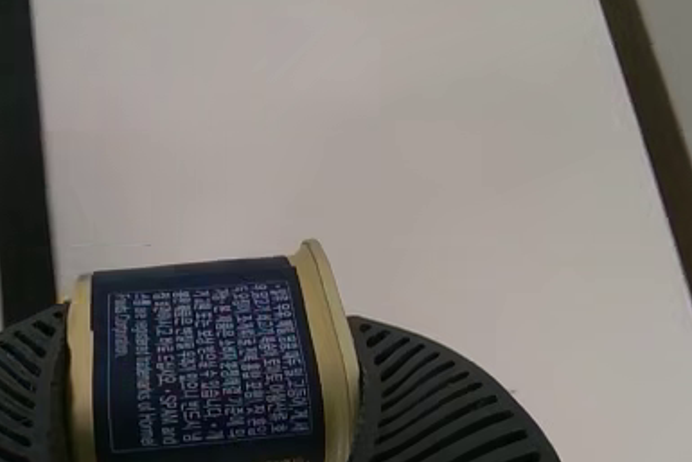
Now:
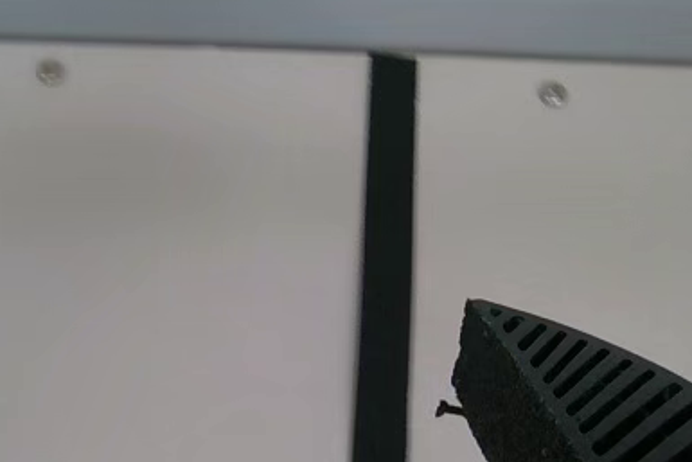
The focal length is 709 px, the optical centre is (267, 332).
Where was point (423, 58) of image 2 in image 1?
out of view
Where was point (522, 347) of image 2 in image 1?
on the gripper
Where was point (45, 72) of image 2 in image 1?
out of view
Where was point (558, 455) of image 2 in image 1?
on the gripper
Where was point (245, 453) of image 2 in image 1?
out of view
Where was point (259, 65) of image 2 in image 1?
out of view
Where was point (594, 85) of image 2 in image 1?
out of view
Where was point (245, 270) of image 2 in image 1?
out of view
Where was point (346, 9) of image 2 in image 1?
out of view
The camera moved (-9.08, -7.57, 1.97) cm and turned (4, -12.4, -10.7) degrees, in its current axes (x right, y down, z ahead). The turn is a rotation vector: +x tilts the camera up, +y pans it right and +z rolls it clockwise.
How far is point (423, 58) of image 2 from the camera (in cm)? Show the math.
In image 1: out of view, so can't triangulate
Estimated depth ≈ 35.7 cm
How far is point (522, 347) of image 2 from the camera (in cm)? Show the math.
In image 1: it moves with the camera, so can't triangulate
Estimated depth ≈ 10.5 cm
